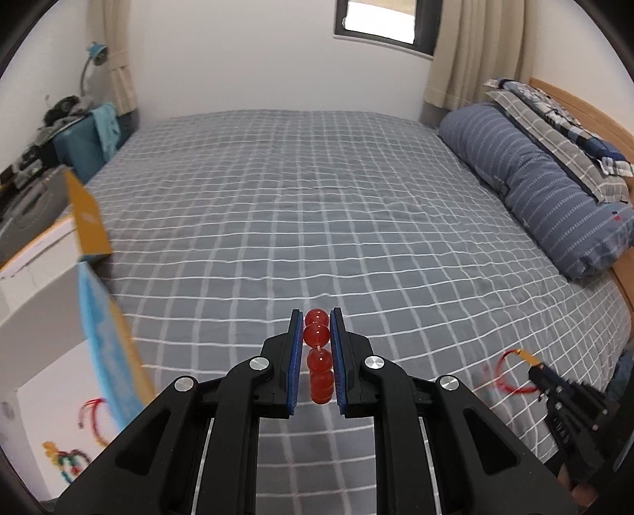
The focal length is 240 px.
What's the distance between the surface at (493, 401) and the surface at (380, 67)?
approximately 122.2 centimeters

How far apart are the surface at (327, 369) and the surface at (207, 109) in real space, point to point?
approximately 119.5 centimeters

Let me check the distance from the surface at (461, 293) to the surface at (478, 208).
approximately 39.6 centimeters

